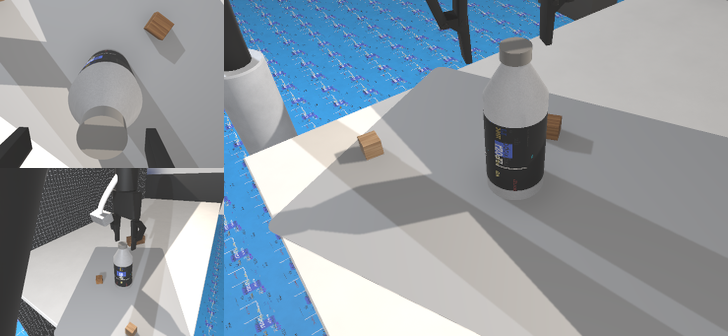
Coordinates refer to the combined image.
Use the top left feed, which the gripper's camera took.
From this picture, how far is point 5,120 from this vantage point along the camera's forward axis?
0.29 m

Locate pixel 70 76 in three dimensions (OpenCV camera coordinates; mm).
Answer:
(-64, -13, 265)

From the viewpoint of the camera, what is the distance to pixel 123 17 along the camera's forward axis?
0.784 feet

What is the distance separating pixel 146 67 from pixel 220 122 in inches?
6.43

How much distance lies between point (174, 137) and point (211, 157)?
0.08 meters

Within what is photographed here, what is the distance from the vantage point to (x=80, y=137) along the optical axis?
9.9cm

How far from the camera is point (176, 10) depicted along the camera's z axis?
0.775ft

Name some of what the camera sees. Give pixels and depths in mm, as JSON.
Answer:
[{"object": "bottle", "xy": [107, 90], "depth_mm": 121}, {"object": "block", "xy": [159, 26], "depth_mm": 222}]

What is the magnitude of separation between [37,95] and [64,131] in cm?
7.7

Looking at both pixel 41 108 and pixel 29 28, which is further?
pixel 41 108

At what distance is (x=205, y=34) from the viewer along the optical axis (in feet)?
0.81

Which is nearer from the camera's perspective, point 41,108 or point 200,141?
point 41,108

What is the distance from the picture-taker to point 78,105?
12.6 centimetres

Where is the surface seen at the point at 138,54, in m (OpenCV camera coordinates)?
(0.040, -0.045, 0.255)

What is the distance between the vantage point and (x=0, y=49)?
252mm

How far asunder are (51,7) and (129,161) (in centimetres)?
28.4

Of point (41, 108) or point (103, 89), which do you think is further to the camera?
point (41, 108)

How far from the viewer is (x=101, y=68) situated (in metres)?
0.14
